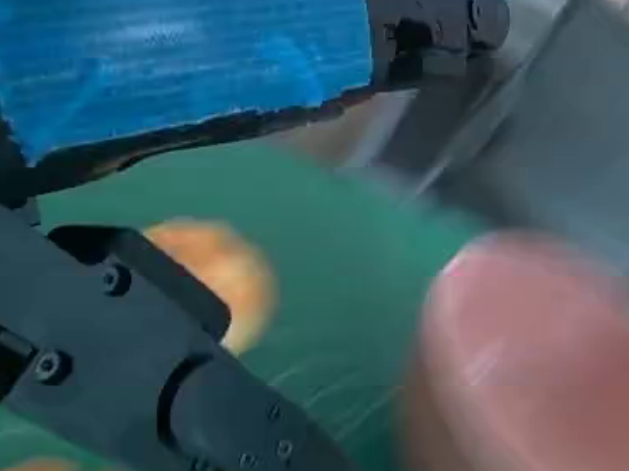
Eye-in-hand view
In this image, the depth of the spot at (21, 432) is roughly 286 mm.
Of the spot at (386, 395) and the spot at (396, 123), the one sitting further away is the spot at (396, 123).
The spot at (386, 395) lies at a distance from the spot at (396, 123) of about 1366 mm.
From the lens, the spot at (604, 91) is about 1059 mm away.
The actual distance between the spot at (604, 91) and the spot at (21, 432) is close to 1029 mm.
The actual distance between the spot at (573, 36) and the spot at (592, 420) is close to 809 mm.
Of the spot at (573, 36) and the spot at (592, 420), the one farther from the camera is the spot at (573, 36).
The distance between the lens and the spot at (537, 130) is 1151 mm.
